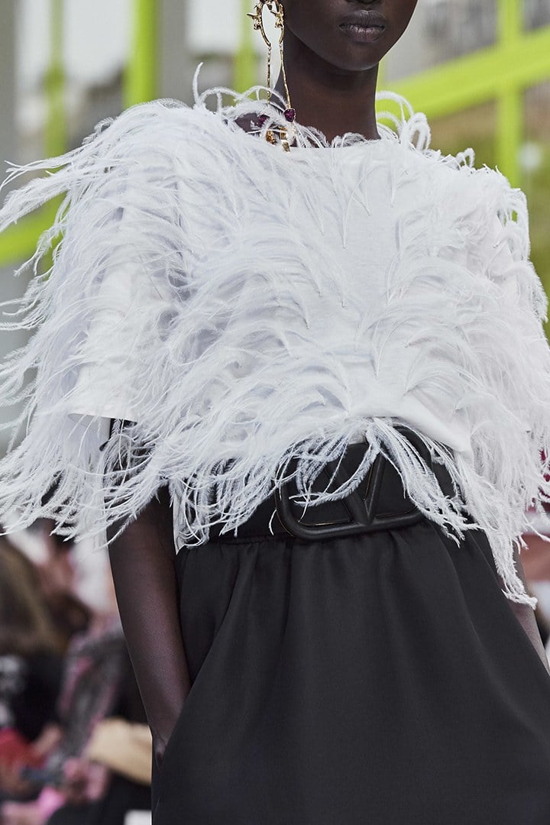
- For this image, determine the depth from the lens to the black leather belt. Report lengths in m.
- From the lens, the black leather belt is about 1.67 m away.
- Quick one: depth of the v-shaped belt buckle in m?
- The v-shaped belt buckle appears at a camera distance of 1.67 m.
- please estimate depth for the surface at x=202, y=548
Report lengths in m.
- From where the picture was taken, the surface at x=202, y=548 is about 1.72 m away.
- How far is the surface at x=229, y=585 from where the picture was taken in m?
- The picture puts the surface at x=229, y=585 at a depth of 1.68 m.
